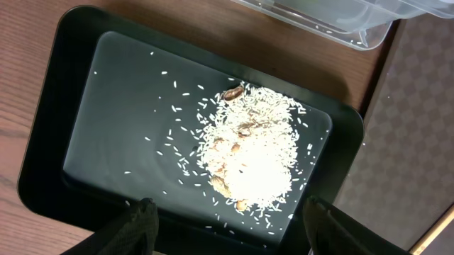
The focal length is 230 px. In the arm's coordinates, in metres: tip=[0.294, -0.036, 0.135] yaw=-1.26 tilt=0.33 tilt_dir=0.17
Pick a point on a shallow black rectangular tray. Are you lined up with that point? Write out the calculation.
Shallow black rectangular tray: pixel (71, 106)
Spot straight below the gripper: (221, 143)
Gap right in the image: about -0.145 m
Gap up in the image: about 0.036 m
Image right, in the arm's axes = (cos(yaw), sin(yaw)) = (cos(-1.26), sin(-1.26)) = (0.306, -0.952)
Image up, in the arm's axes = (-sin(yaw), cos(yaw)) = (0.952, 0.306)
Move = gap right * image right + gap up * image up = -0.145 * (0.306, -0.952) + 0.036 * (0.952, 0.306) = (-0.010, 0.149) m
Goal = tip + move = (0.294, -0.036) + (-0.010, 0.149) = (0.284, 0.113) m
Distance to move = sqrt((-0.010)^2 + 0.149^2) = 0.149 m
Lined up (within 0.02 m)? 0.149 >= 0.02, so no
